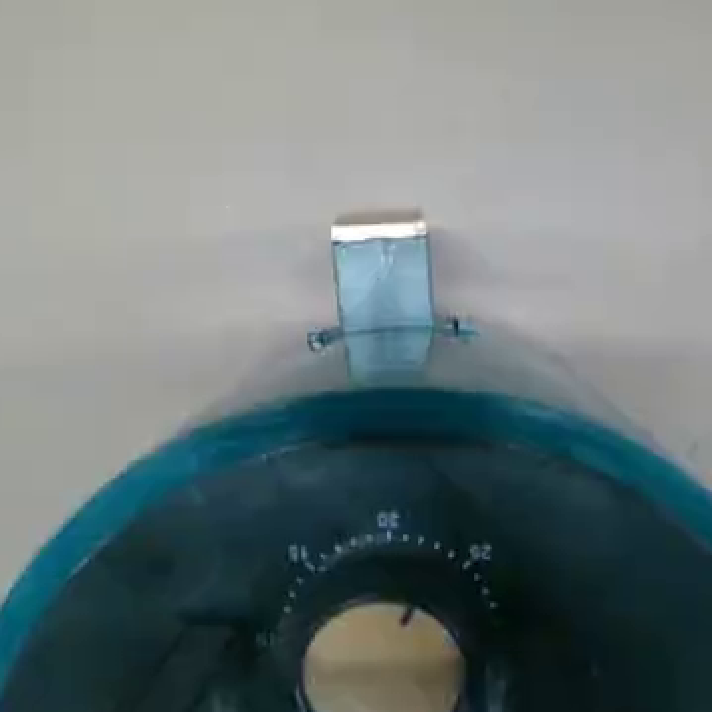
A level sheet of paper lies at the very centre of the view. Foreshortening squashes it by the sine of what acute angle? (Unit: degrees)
82 deg.
